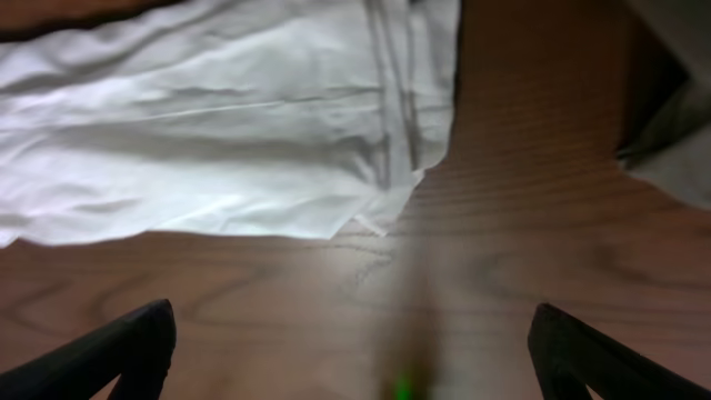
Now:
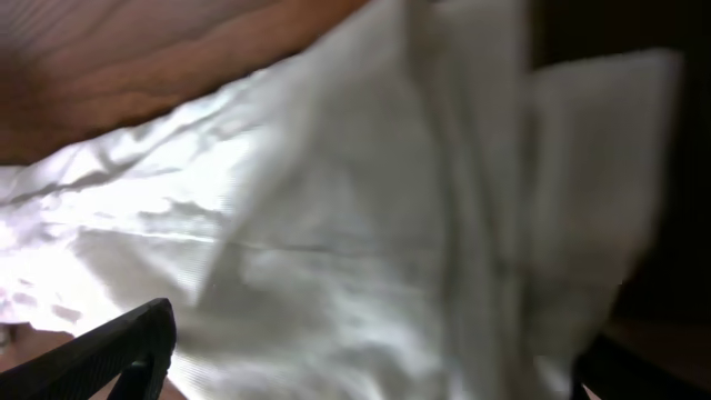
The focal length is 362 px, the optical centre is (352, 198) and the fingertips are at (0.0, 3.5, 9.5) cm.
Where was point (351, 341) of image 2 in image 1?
[338, 139]
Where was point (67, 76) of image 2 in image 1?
out of view
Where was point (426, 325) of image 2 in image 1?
[374, 123]
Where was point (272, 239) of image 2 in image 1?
[283, 98]
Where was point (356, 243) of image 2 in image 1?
[336, 92]
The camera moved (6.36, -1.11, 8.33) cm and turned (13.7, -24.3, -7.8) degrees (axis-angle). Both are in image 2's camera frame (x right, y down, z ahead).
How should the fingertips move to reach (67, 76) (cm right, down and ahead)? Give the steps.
In image 1: out of view, so can't triangulate
Depth ≈ 21.5 cm
Right of the camera ≈ -17.2 cm
Down from the camera ≈ -7.4 cm
Offset = (right, down, depth) − fingertips = (-17.2, -7.4, 21.5) − (0.0, 3.5, 9.5) = (-17.2, -10.9, 12.0) cm
Between the fingers? no
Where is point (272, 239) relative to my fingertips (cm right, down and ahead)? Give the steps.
In image 1: (283, 98)
Lens distortion: small
Without the rotation = (283, 98) rotated by (-13.7, 24.3, 7.8) degrees = (447, 189)
Parallax in x = 447 − 272 = 175 px
Pixels from centre = 447 − 352 = 95 px
Depth = (focal length × move right − pixels from centre × move ahead) / parallax = (362 × 6.36 − 95 × 8.33) / 175 = (2302.32 − 791.35) / 175 = 1510.97 / 175 = 8.6 cm
Right of the camera = (x − centre x) × depth / focal length = (272 − 352) × 8.6 / 362 = -1.9 cm
Down from the camera = (y − centre y) × depth / focal length = (239 − 198) × 8.6 / 362 = 1.0 cm
Offset = (right, down, depth) − fingertips = (-1.9, 1.0, 8.6) − (0.0, 3.5, 9.5) = (-1.9, -2.5, -0.9) cm
Between the fingers? no
